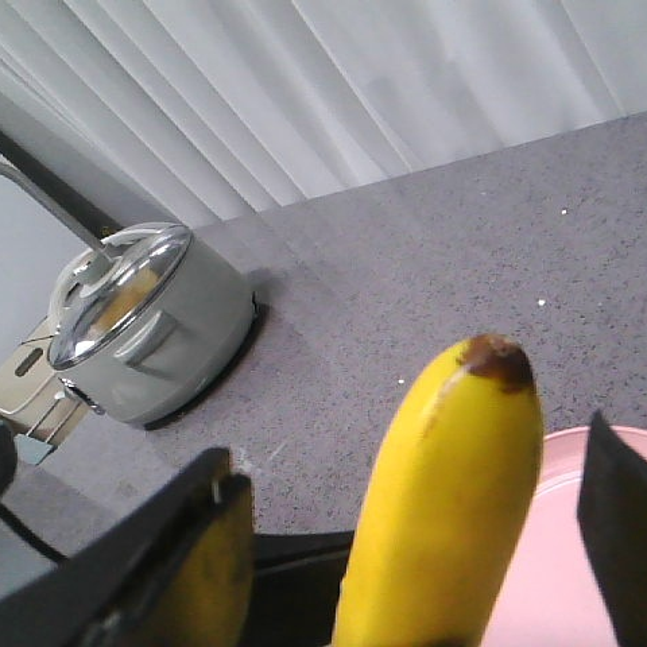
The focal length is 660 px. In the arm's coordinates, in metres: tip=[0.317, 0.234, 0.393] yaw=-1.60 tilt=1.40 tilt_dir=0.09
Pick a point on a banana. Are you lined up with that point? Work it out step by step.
Banana: at (460, 457)
Where the gripper would land if lowered straight down: (462, 537)
Offset right in the picture ≈ 0.007 m
Offset up in the picture ≈ 0.008 m
Picture right, in the arm's axes = (cos(yaw), sin(yaw)) = (cos(-1.60), sin(-1.60)) = (-0.029, -1.000)
Picture up, in the arm's axes = (-sin(yaw), cos(yaw)) = (1.000, -0.029)
Move = offset right * picture right + offset up * picture up = 0.007 * (-0.029, -1.000) + 0.008 * (1.000, -0.029) = (0.008, -0.007) m
Target = tip + move = (0.317, 0.234) + (0.008, -0.007) = (0.325, 0.227) m
Length of the move = sqrt(0.008^2 + (-0.007)^2) = 0.011 m
Lined up (within 0.02 m)? 0.011 < 0.02, so yes
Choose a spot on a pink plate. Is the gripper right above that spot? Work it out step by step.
Pink plate: at (550, 603)
Where the gripper would land if lowered straight down: (462, 537)
Offset right in the picture ≈ -0.081 m (as if seen from straight overhead; perspective puts the point's pixel right of the landing spot)
Offset up in the picture ≈ 0.147 m (as if seen from straight overhead; perspective puts the point's pixel below the landing spot)
Picture right, in the arm's axes = (cos(yaw), sin(yaw)) = (cos(-1.60), sin(-1.60)) = (-0.029, -1.000)
Picture up, in the arm's axes = (-sin(yaw), cos(yaw)) = (1.000, -0.029)
Move = offset right * picture right + offset up * picture up = -0.081 * (-0.029, -1.000) + 0.147 * (1.000, -0.029) = (0.149, 0.077) m
Target = tip + move = (0.317, 0.234) + (0.149, 0.077) = (0.466, 0.311) m
Length of the move = sqrt(0.149^2 + 0.077^2) = 0.168 m
Lined up (within 0.02 m)? 0.168 >= 0.02, so no
